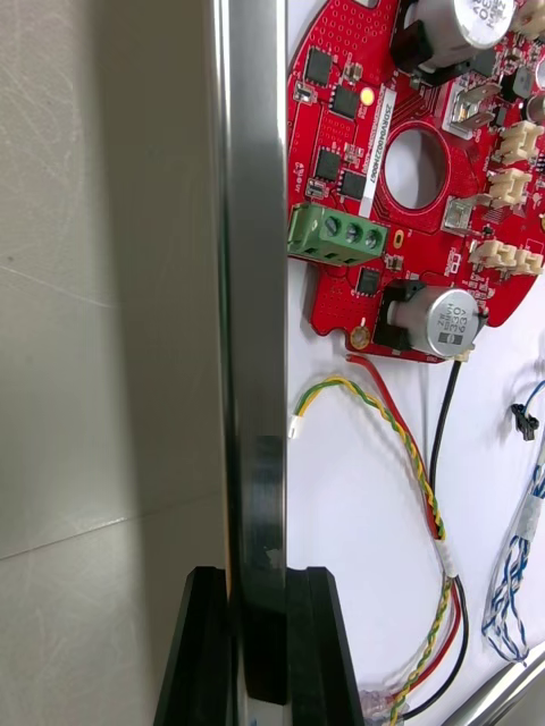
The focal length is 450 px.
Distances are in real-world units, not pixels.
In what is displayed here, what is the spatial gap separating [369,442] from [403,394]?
0.063 feet

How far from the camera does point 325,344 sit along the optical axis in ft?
0.411

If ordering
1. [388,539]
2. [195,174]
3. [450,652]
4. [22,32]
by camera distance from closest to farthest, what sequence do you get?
[22,32], [195,174], [388,539], [450,652]

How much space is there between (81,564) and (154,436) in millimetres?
36

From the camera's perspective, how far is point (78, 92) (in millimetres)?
85

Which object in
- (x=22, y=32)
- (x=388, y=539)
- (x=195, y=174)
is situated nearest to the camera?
(x=22, y=32)

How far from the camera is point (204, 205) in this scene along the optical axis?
0.334 ft

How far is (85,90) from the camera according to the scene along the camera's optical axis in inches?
3.35

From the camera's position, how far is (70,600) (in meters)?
0.109

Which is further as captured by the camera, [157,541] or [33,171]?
[157,541]

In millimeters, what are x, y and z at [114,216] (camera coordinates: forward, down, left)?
(93, -31, 31)

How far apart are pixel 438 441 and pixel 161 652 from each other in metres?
0.111

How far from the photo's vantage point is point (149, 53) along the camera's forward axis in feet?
0.292

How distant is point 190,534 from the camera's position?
0.122m

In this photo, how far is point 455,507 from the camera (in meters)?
0.174

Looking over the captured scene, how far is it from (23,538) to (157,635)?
5.1 cm

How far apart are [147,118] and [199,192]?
18mm

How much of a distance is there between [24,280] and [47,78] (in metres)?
0.037

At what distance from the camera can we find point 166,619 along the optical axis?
0.125m

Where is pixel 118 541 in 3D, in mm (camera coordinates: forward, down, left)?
(111, 45, 36)

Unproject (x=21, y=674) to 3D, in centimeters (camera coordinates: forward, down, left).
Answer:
(10.7, 7.6, 5.9)

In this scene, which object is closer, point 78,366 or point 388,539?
point 78,366
